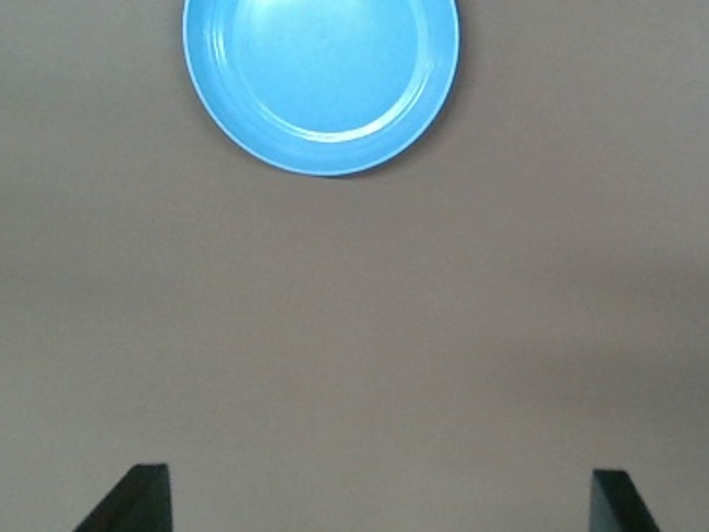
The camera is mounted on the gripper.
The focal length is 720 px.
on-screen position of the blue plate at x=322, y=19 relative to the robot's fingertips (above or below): above
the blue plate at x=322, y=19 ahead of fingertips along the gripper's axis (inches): 15.3
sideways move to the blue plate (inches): left by 2.7
